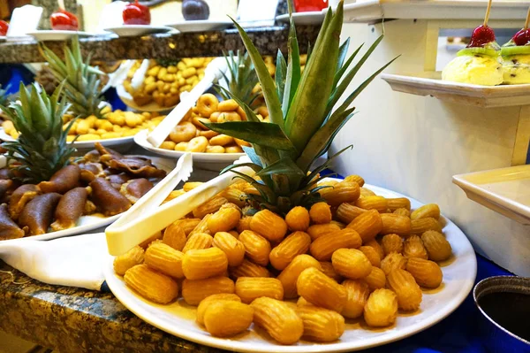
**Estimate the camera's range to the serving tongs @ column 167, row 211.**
0.634 m

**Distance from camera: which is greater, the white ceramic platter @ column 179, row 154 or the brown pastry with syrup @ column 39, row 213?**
the white ceramic platter

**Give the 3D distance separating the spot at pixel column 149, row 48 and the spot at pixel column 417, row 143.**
0.708 m

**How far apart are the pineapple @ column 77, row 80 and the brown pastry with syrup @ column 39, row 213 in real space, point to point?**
0.531 m

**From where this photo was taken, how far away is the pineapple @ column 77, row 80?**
1.238 m

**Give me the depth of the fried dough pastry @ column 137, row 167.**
0.936 m

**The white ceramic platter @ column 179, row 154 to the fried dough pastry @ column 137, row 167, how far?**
0.073 m

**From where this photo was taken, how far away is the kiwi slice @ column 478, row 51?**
0.619 m

